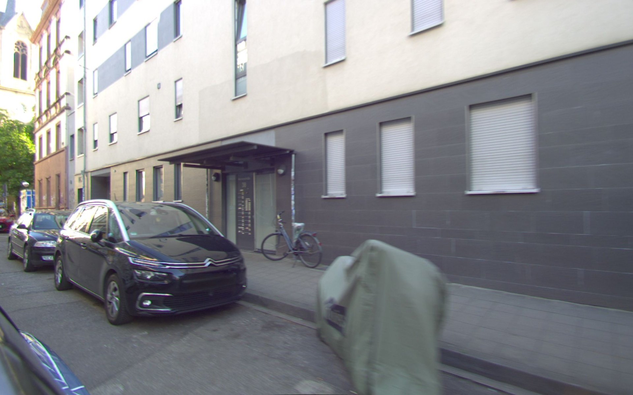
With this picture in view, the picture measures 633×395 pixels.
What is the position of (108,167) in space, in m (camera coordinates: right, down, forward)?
(-10.01, -1.40, 16.26)

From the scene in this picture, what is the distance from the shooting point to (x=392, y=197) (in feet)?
20.0

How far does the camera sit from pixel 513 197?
486 centimetres

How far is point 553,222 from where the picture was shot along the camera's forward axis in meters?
4.57

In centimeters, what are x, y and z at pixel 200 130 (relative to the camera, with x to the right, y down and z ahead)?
(-361, -207, 1066)

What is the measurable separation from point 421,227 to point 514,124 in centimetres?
211

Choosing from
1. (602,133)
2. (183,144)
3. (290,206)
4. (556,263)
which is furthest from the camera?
(183,144)

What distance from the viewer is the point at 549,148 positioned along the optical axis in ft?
15.1

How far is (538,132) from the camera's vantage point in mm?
4721

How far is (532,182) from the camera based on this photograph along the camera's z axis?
4.80 metres

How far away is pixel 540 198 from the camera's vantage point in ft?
15.2

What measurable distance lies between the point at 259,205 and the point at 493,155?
5.77m

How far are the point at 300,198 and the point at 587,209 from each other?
5.15 m

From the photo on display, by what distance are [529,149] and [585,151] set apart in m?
0.63

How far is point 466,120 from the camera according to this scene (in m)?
5.34

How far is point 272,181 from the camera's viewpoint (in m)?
8.56

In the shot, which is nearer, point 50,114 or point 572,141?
point 572,141

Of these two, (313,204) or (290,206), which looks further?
(290,206)

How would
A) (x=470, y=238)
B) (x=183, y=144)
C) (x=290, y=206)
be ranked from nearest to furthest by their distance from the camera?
1. (x=470, y=238)
2. (x=290, y=206)
3. (x=183, y=144)

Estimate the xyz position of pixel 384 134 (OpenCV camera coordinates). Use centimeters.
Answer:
(140, -116, 635)

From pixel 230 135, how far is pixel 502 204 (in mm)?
7204

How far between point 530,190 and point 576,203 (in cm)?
55

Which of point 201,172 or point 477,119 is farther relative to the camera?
point 201,172
